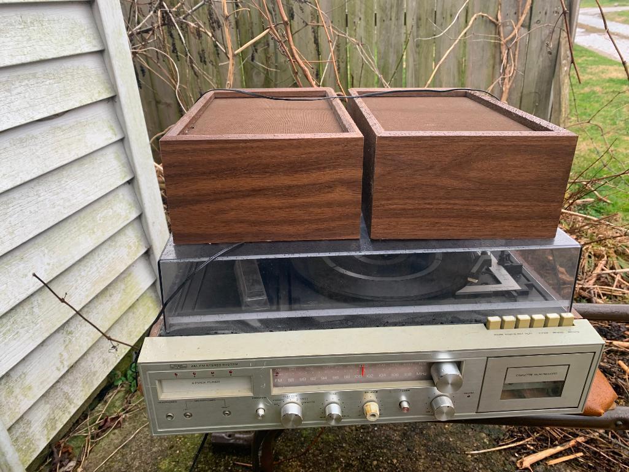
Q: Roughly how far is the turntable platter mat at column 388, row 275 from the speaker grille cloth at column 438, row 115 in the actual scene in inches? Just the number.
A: 8.4
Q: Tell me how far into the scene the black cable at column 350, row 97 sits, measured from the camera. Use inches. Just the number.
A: 34.6
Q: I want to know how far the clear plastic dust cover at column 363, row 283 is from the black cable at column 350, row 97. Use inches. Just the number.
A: 10.8
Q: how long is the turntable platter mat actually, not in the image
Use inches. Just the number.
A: 7.8
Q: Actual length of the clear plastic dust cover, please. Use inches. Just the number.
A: 18.5
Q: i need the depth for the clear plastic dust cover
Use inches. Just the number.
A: 29.7
